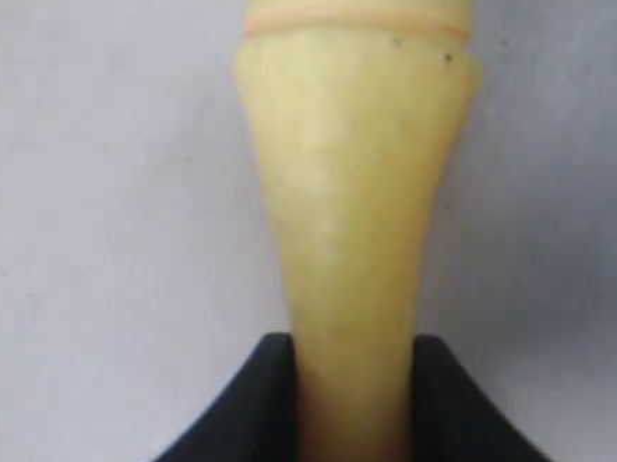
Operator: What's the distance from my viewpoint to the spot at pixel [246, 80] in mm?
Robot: 105 mm.
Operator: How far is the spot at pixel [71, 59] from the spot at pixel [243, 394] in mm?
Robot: 91 mm.
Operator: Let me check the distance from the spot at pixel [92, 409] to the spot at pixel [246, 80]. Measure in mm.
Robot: 80 mm.
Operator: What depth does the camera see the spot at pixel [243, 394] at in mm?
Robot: 95 mm.
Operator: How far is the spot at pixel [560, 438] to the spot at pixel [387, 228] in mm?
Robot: 64 mm.
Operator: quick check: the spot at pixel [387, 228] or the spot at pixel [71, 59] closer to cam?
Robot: The spot at pixel [387, 228].
